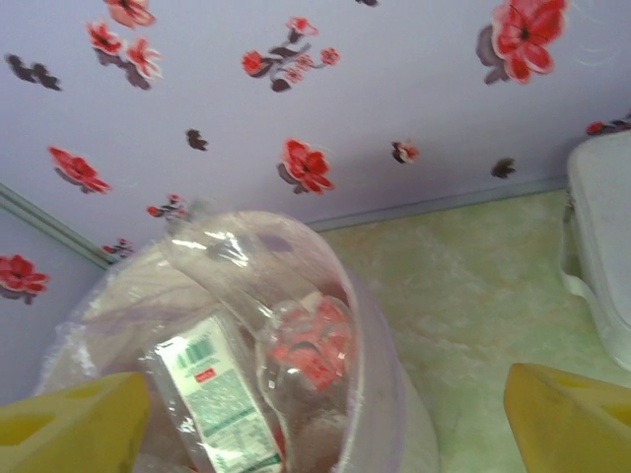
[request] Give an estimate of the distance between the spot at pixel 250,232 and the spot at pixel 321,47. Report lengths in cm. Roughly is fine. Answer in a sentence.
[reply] The spot at pixel 250,232 and the spot at pixel 321,47 sit about 27 cm from each other.
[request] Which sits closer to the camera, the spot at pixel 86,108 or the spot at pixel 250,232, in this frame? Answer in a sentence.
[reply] Between the spot at pixel 86,108 and the spot at pixel 250,232, the one that comes first in depth is the spot at pixel 250,232.
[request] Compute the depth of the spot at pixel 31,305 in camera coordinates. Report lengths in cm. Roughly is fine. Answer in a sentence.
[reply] The distance from the camera to the spot at pixel 31,305 is 79 cm.
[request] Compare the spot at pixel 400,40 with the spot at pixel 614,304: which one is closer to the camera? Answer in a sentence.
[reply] Depth-wise, of the spot at pixel 400,40 and the spot at pixel 614,304, the nearer is the spot at pixel 614,304.
